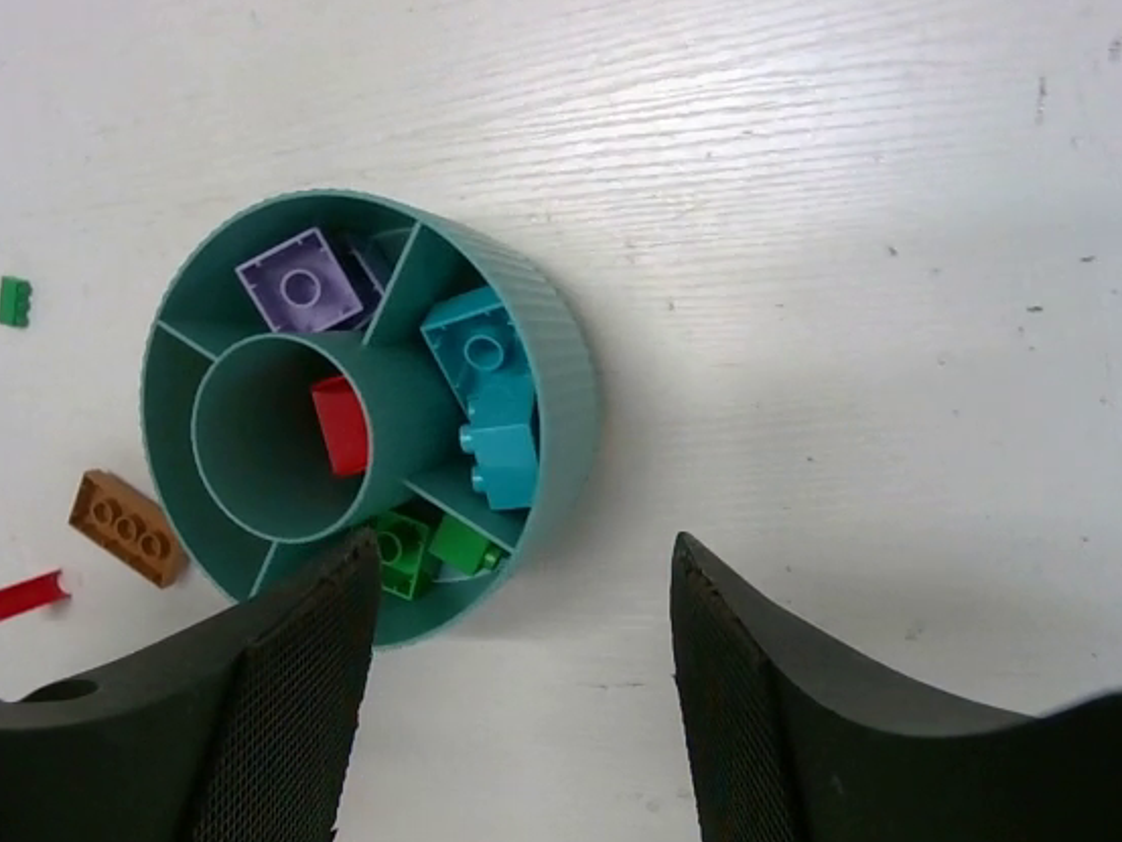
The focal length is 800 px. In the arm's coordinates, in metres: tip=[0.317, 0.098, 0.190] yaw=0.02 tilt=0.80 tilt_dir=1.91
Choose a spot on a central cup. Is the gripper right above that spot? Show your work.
Central cup: at (262, 453)
Spot straight below the gripper: (677, 446)
Gap right in the picture ≈ -0.120 m
Gap up in the picture ≈ 0.003 m
Picture right, in the arm's axes = (cos(yaw), sin(yaw)) = (cos(0.02), sin(0.02)) = (1.000, 0.020)
Picture up, in the arm's axes = (-sin(yaw), cos(yaw)) = (-0.020, 1.000)
Move = gap right × picture right + gap up × picture up = -0.120 × (1.000, 0.020) + 0.003 × (-0.020, 1.000) = (-0.120, 0.001) m
Goal = tip + move = (0.317, 0.098) + (-0.120, 0.001) = (0.197, 0.099) m
Distance to move = √((-0.120)² + 0.001²) = 0.120 m
Lined up (within 0.02 m)? 0.120 ≥ 0.02, so no
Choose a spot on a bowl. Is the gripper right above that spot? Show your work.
Bowl: at (567, 398)
Spot straight below the gripper: (677, 446)
Gap right in the picture ≈ -0.025 m
Gap up in the picture ≈ 0.022 m
Picture right, in the arm's axes = (cos(yaw), sin(yaw)) = (cos(0.02), sin(0.02)) = (1.000, 0.020)
Picture up, in the arm's axes = (-sin(yaw), cos(yaw)) = (-0.020, 1.000)
Move = gap right × picture right + gap up × picture up = -0.025 × (1.000, 0.020) + 0.022 × (-0.020, 1.000) = (-0.025, 0.021) m
Goal = tip + move = (0.317, 0.098) + (-0.025, 0.021) = (0.292, 0.119) m
Distance to move = √((-0.025)² + 0.021²) = 0.033 m
Lined up (within 0.02 m)? 0.033 ≥ 0.02, so no
